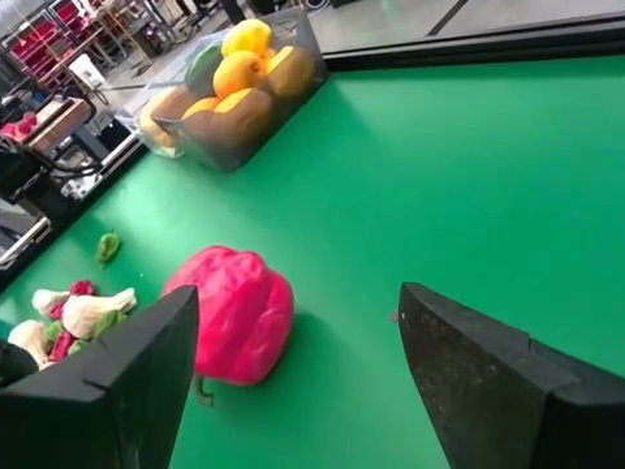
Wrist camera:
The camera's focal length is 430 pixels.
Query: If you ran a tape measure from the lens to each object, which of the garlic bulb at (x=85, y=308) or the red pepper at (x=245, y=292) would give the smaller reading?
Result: The red pepper
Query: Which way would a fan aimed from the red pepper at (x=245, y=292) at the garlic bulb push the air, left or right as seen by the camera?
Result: Left
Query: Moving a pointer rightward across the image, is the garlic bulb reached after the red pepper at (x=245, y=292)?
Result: No
